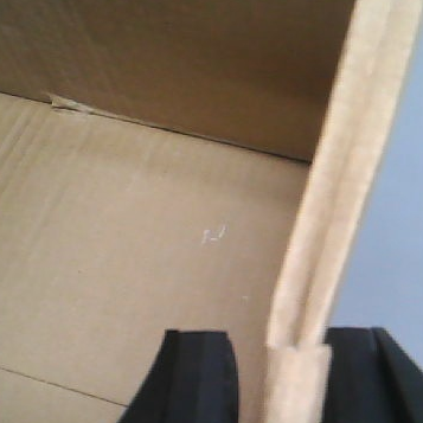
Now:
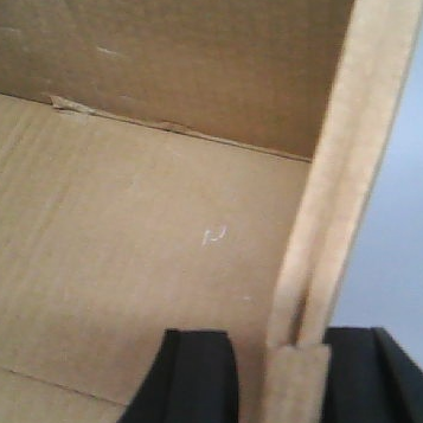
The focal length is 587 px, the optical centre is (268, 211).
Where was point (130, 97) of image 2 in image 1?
[130, 96]
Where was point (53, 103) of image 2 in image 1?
[52, 102]
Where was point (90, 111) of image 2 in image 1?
[89, 111]
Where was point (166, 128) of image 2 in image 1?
[165, 127]
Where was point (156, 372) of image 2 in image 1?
on the gripper
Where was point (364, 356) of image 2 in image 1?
on the gripper
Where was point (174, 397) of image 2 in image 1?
on the gripper
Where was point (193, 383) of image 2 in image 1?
on the gripper
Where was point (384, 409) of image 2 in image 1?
on the gripper
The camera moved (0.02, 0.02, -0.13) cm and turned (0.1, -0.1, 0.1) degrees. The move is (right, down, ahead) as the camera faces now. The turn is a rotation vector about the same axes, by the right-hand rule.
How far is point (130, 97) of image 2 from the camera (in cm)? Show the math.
In image 1: (130, 96)
Lens distortion: small
Without the rotation = (130, 96) rotated by (-0.1, 0.1, -0.1) degrees = (131, 97)
Disparity in x = 131 − 130 = 1 px, too small to triangulate
Depth by eye ≈ 30.8 cm
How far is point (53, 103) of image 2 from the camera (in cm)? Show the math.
In image 1: (52, 102)
Lens distortion: small
Without the rotation = (52, 102) rotated by (-0.1, 0.1, -0.1) degrees = (53, 104)
Disparity in y = 104 − 103 = 1 px, too small to triangulate
Depth by eye ≈ 33.9 cm
